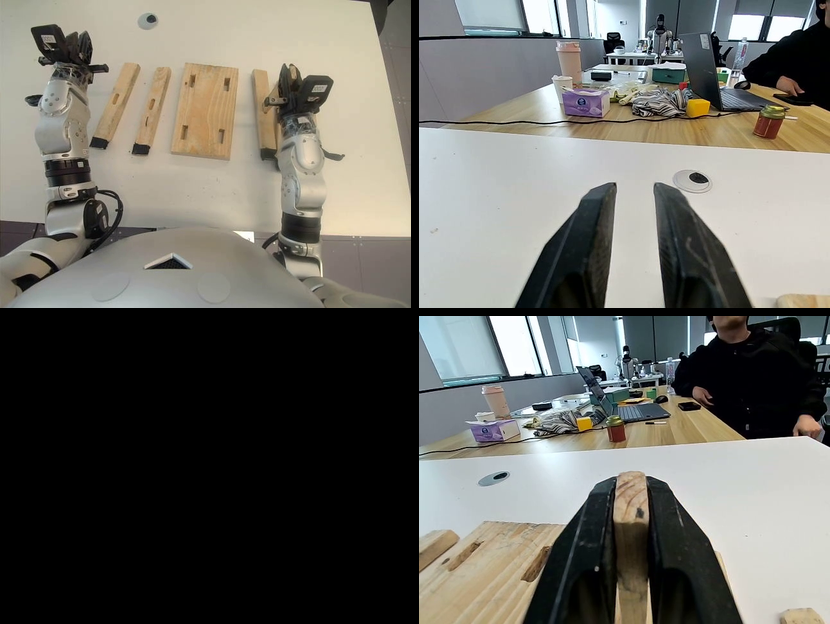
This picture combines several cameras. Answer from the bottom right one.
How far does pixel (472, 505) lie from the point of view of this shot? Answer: 12.9 inches
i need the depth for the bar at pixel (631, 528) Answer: 2.5 inches
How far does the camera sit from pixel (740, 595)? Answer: 6.3 inches
